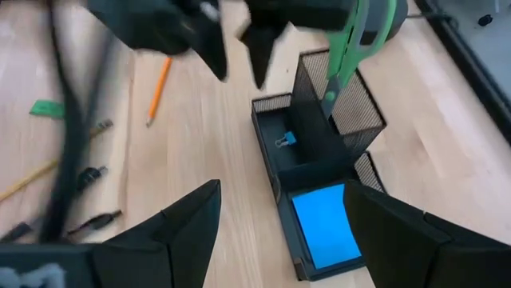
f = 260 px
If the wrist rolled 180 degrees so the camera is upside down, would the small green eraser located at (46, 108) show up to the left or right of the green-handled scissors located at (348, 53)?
Right.
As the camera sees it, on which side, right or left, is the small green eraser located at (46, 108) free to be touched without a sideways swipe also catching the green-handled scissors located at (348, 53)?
Left.
